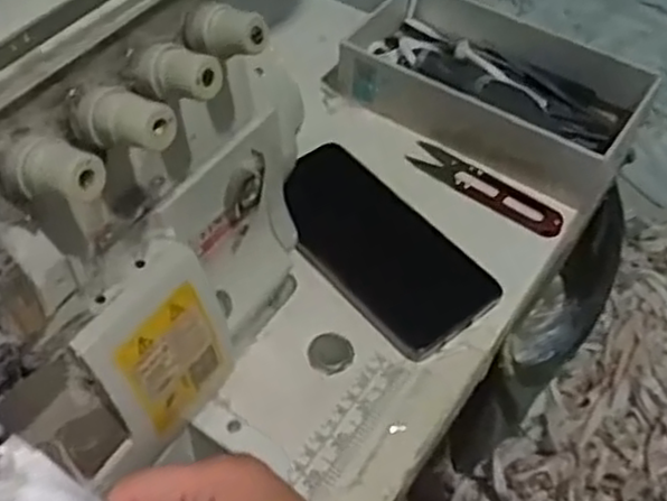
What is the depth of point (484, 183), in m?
0.53
